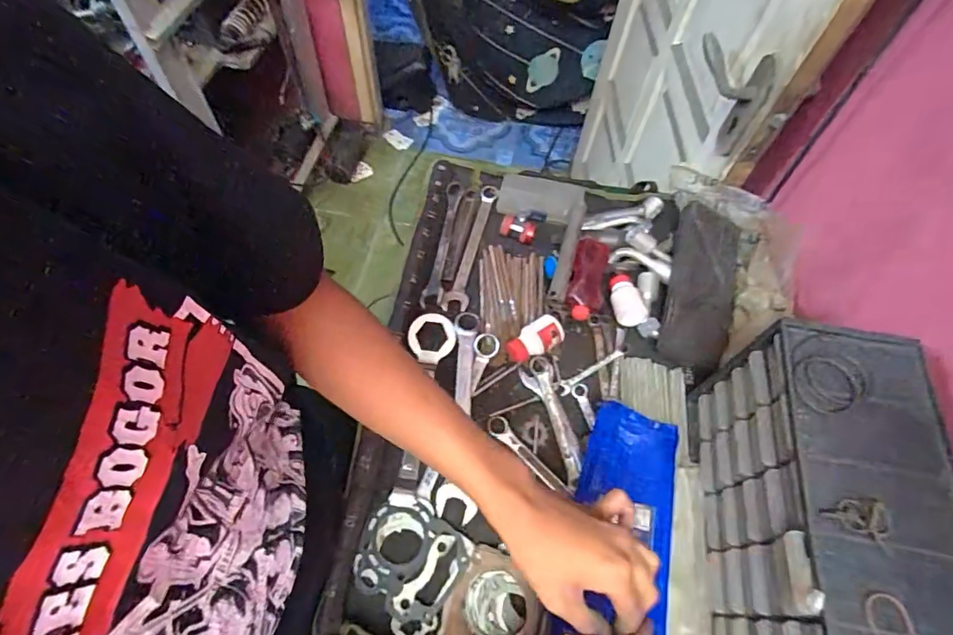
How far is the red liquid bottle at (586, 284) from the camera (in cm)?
68.4
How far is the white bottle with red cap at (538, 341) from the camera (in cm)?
62.6
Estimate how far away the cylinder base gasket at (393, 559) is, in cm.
53.4
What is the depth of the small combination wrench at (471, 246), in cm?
72.5
